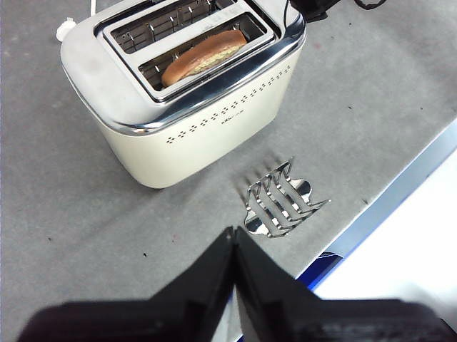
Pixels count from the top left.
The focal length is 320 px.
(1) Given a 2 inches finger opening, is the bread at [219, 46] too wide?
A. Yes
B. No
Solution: B. No
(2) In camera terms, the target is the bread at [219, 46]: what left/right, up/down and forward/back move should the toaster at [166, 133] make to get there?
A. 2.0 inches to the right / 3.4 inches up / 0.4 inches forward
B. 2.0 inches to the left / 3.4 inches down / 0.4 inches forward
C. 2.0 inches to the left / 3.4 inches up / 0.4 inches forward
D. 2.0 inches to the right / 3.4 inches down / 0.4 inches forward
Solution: A. 2.0 inches to the right / 3.4 inches up / 0.4 inches forward
